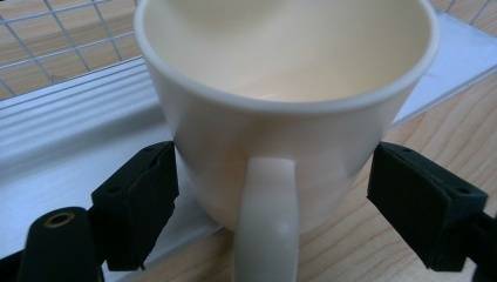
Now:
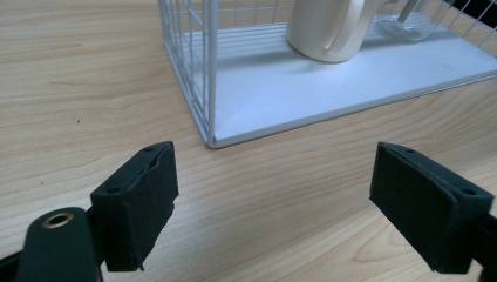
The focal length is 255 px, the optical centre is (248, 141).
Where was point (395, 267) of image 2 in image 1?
out of view
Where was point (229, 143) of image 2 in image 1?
out of view
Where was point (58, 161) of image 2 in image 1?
out of view
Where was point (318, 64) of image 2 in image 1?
hidden
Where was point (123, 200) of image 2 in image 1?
on the gripper
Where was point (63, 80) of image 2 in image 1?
out of view
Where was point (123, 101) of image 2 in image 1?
out of view
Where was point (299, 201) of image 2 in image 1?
out of view
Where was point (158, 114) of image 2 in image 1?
out of view
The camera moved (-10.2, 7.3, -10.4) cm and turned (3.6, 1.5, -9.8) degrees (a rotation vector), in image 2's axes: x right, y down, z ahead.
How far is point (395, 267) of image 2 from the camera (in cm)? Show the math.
In image 1: out of view, so can't triangulate
Depth by eye ≈ 16.4 cm
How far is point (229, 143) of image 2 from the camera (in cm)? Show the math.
In image 1: out of view, so can't triangulate
Depth by eye ≈ 20.0 cm
